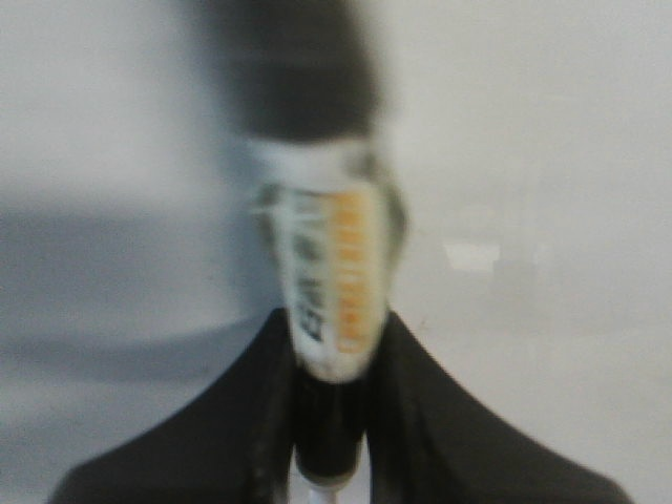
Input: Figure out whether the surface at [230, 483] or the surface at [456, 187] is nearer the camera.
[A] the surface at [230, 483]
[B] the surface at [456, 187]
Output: A
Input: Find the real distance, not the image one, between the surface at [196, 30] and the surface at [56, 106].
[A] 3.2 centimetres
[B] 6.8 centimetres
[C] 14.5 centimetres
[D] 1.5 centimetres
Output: A
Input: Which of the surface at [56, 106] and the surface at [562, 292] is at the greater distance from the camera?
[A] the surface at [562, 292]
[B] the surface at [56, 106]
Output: A
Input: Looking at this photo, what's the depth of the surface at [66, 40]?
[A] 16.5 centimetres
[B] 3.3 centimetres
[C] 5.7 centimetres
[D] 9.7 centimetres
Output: D
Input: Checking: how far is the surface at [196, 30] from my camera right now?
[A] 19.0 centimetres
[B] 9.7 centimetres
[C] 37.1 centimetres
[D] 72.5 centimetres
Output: B
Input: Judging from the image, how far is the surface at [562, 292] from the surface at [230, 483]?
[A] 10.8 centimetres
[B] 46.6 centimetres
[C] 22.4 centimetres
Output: A
